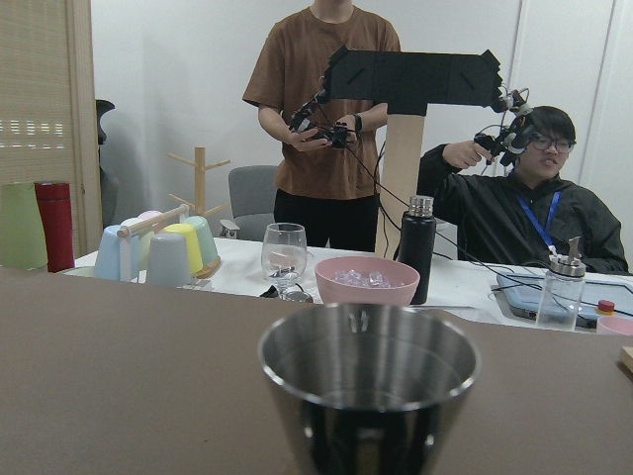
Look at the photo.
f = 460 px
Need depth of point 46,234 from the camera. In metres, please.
0.862 metres
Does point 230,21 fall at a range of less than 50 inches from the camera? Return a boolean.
false
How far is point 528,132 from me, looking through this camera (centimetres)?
115.8 centimetres
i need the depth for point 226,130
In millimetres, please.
2554 millimetres
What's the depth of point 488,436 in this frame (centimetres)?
40.6 centimetres
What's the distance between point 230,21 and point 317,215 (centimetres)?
138.6 centimetres
